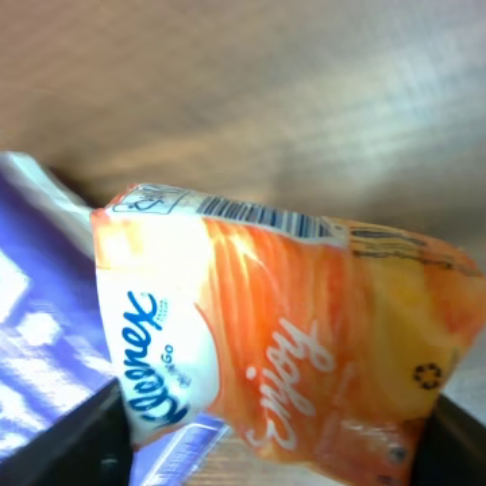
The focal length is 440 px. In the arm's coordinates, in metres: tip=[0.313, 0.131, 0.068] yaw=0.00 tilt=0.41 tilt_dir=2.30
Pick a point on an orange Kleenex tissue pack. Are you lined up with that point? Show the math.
Orange Kleenex tissue pack: at (294, 321)
Going straight down, the gripper lands at: (267, 401)
Offset right in the image: about 0.010 m
Offset up in the image: about 0.025 m
Image right, in the arm's axes = (cos(yaw), sin(yaw)) = (cos(0.00), sin(0.00)) = (1.000, 0.000)
Image up, in the arm's axes = (-sin(yaw), cos(yaw)) = (0.000, 1.000)
Move = offset right * image right + offset up * image up = 0.010 * (1.000, 0.000) + 0.025 * (0.000, 1.000) = (0.010, 0.025) m
Goal = tip + move = (0.313, 0.131) + (0.010, 0.025) = (0.323, 0.156) m
Length of the move = sqrt(0.010^2 + 0.025^2) = 0.027 m
Lined up (within 0.02 m)? 0.027 >= 0.02, so no
